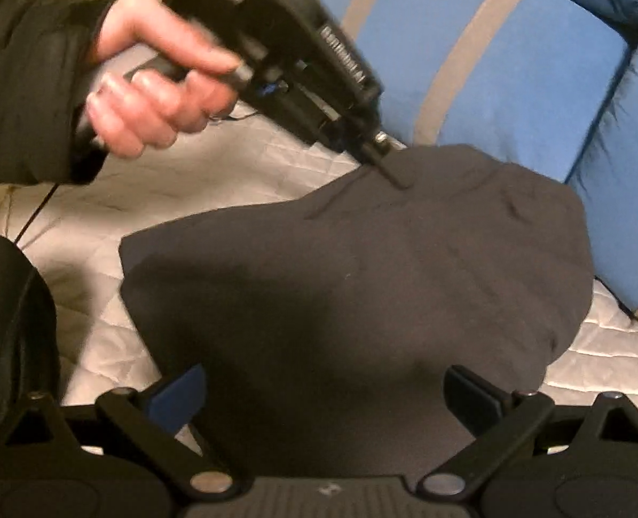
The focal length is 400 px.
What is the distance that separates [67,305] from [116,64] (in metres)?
0.18

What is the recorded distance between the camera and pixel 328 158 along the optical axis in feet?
1.64

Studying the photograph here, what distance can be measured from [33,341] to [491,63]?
1.735 ft

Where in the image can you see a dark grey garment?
(372,286)

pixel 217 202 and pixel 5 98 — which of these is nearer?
pixel 5 98

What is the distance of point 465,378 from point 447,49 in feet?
1.58

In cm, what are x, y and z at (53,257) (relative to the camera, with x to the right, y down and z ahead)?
(-23.1, -0.4, 29.2)

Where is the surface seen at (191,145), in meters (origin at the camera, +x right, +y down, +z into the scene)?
(-0.167, -0.149, 0.492)

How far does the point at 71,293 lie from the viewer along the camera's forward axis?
10.37 inches

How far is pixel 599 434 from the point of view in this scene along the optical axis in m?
0.06

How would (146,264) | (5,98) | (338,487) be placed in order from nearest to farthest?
(338,487)
(5,98)
(146,264)

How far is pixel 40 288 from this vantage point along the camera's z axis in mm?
189

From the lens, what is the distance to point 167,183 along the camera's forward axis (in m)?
0.41

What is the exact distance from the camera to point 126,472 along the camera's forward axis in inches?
2.10

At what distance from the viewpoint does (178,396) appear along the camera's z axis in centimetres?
10.5

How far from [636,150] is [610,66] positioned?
0.12 m

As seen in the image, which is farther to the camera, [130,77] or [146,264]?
[146,264]

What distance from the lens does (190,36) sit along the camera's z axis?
0.16m
